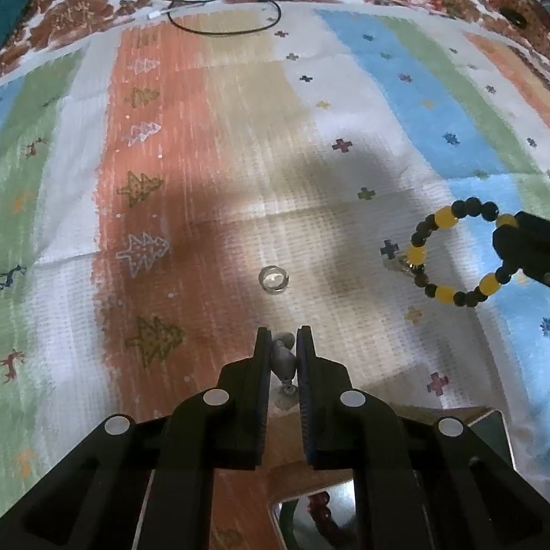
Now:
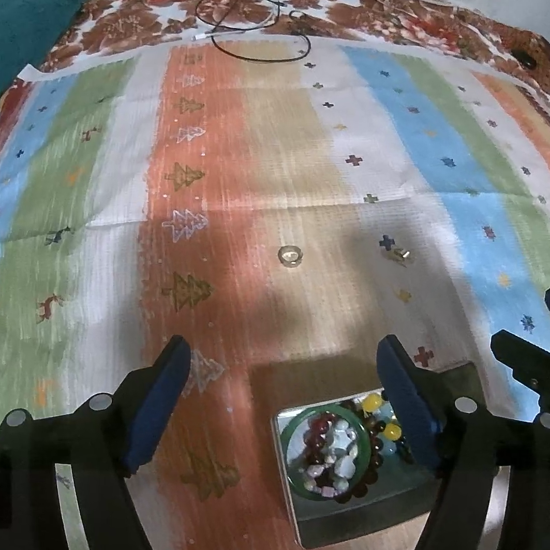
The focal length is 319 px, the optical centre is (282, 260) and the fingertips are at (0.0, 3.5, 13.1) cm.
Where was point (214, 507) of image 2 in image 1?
out of view
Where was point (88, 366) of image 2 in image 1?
[63, 433]
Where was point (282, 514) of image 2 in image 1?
out of view
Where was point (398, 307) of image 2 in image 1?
[407, 329]
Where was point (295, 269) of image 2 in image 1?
[282, 296]
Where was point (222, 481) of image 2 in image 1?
[224, 544]
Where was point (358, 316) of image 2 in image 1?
[361, 348]
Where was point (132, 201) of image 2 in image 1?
[81, 227]
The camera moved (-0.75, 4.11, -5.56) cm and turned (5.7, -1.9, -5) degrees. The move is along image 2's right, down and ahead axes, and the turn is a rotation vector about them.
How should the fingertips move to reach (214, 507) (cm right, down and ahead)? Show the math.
Match in image 1: out of view, so can't triangulate
Estimated depth: about 17.1 cm
Right of the camera: about -4.8 cm
Down from the camera: about 17.4 cm
Offset = (right, down, depth) - fingertips = (-4.8, 17.4, 17.1) - (0.0, 3.5, 13.1) = (-4.8, 13.9, 4.0) cm
Between the fingers? no
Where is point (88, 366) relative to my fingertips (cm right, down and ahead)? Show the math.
Match in image 1: (63, 433)
Lens distortion: too large to triangulate
Estimated depth: about 21.2 cm
Right of the camera: about -15.6 cm
Down from the camera: about 8.5 cm
Offset = (right, down, depth) - fingertips = (-15.6, 8.5, 21.2) - (0.0, 3.5, 13.1) = (-15.6, 5.0, 8.1) cm
Between the fingers? no
